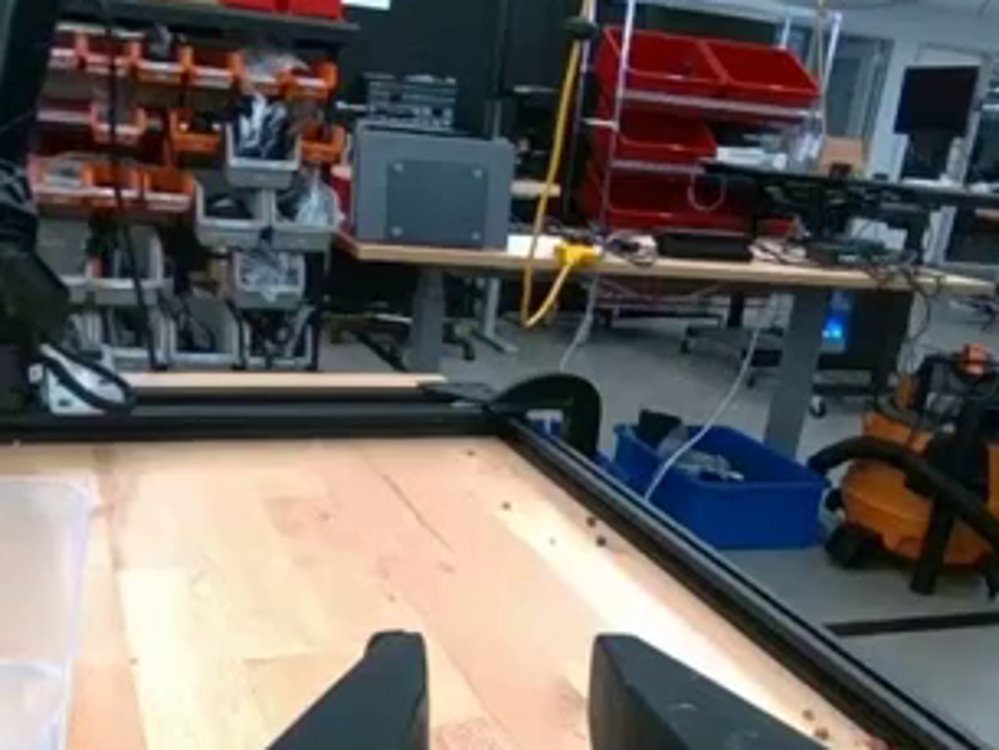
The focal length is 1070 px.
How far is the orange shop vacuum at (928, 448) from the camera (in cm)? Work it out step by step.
Real span ≈ 54.1 cm
Opposite edges: (919, 364), (942, 572)
Apparent span = √((942 - 919)² + (572 - 364)²) = 209 px
Distance = focal length · real span / apparent span = 1070 · 54.1 / 209 = 277.0 cm
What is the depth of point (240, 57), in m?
2.21
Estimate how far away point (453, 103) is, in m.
4.77
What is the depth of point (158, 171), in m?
2.27
